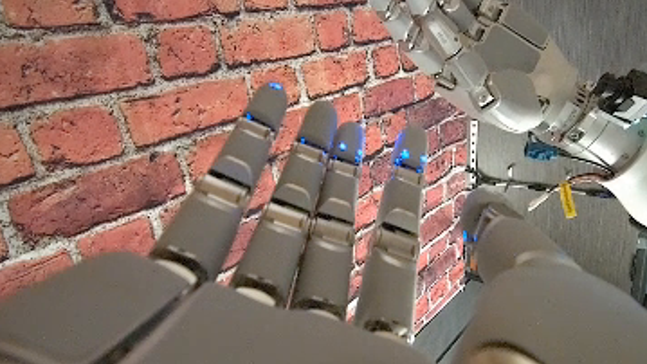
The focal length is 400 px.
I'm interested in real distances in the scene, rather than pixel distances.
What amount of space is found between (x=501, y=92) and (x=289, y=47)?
1.475 ft

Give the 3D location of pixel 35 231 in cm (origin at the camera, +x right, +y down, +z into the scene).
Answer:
(-31.9, 5.4, 49.0)

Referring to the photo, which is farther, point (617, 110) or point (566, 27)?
point (566, 27)

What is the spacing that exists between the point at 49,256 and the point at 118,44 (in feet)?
0.806

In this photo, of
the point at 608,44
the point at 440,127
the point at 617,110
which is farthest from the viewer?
the point at 608,44

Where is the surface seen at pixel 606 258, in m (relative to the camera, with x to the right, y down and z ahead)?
(1.403, 0.349, 1.807)

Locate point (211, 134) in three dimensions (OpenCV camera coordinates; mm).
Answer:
(-158, -62, 618)

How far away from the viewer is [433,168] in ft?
3.413

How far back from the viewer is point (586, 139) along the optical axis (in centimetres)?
32.1

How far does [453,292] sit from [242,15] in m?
0.939

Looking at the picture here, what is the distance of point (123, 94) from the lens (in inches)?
21.25

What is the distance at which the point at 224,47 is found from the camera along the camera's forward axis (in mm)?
623

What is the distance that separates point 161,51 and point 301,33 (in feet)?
0.796

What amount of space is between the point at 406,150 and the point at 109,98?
18.88 inches

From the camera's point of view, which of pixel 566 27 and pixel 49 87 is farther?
pixel 566 27

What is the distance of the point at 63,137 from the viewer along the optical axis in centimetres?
50.1

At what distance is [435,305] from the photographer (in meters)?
1.115

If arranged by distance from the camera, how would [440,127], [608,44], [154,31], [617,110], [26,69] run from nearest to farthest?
[617,110] < [26,69] < [154,31] < [440,127] < [608,44]

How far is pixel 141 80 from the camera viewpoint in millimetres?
552

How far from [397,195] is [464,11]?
251 mm

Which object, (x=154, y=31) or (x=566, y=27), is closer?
(x=154, y=31)

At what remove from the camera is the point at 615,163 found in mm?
322

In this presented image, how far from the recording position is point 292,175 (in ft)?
0.433
